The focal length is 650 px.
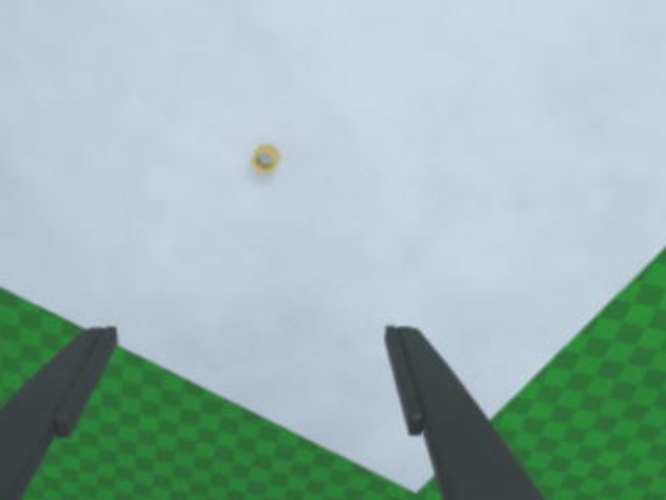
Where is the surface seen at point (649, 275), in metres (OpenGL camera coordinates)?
(0.165, -0.013, -0.346)

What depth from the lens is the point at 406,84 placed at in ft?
0.992

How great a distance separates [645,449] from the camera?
406 millimetres

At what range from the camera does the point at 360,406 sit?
0.403 meters

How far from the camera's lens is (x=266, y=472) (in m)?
0.438

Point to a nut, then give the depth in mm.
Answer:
[259,164], 322 mm

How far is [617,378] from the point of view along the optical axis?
15.00 inches

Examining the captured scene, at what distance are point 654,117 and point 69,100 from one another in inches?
11.07

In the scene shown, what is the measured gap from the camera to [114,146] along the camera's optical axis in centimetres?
32.6

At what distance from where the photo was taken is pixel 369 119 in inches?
12.28

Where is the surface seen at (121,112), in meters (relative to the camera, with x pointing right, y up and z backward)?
(-0.106, 0.069, -0.317)

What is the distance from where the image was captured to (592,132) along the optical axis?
309mm
